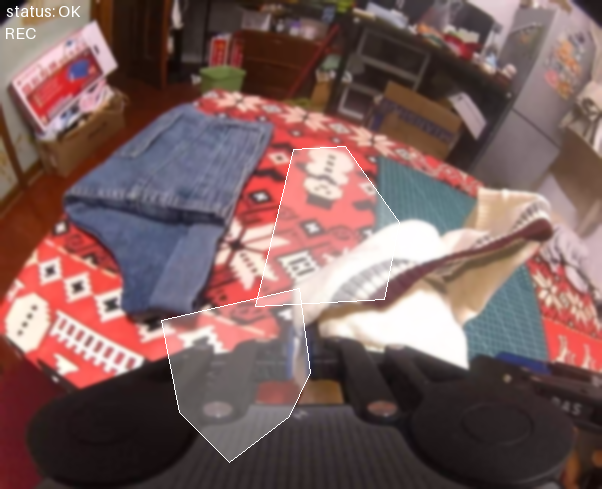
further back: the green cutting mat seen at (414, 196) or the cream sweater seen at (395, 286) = the green cutting mat
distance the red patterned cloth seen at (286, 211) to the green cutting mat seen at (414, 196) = 21 centimeters
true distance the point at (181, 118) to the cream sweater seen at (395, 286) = 36 centimeters
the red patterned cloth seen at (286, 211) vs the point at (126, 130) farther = the point at (126, 130)
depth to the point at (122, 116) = 112 centimeters
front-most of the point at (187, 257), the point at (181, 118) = the point at (187, 257)
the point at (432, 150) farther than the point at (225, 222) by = 121 centimeters
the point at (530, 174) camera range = 128 centimeters
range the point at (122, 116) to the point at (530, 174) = 244 centimeters
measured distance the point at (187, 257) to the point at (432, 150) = 167 centimeters
